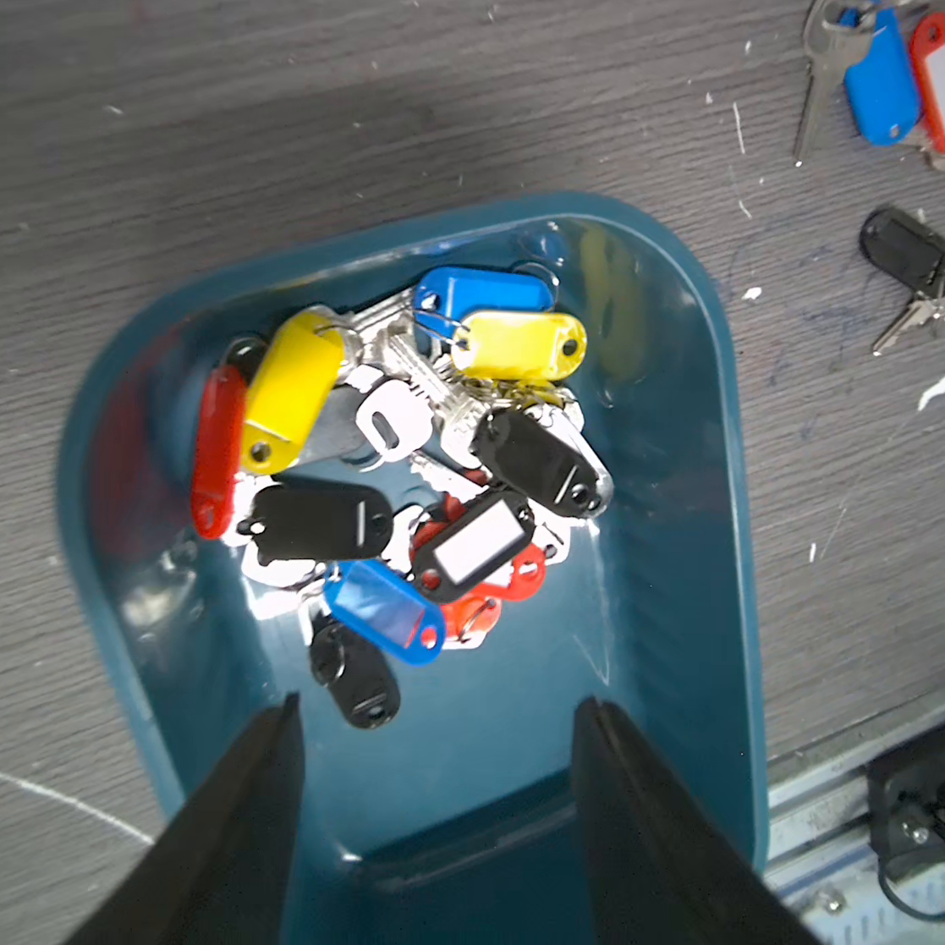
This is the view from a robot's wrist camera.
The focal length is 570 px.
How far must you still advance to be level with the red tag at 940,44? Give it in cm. 18.7
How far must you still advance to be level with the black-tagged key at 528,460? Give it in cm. 10.9
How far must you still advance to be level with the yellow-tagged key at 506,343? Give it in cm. 11.3
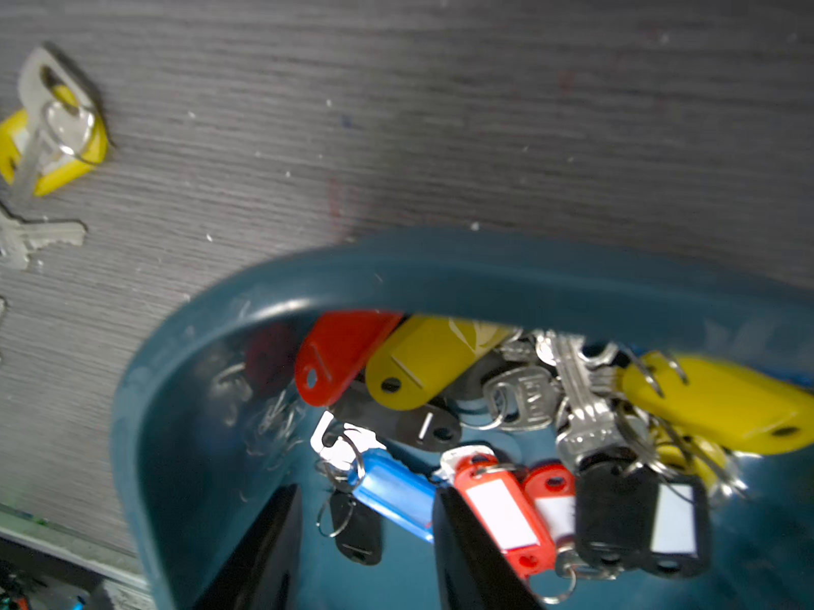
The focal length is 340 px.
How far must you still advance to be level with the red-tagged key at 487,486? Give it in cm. 1.6
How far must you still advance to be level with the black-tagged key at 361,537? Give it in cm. 2.2
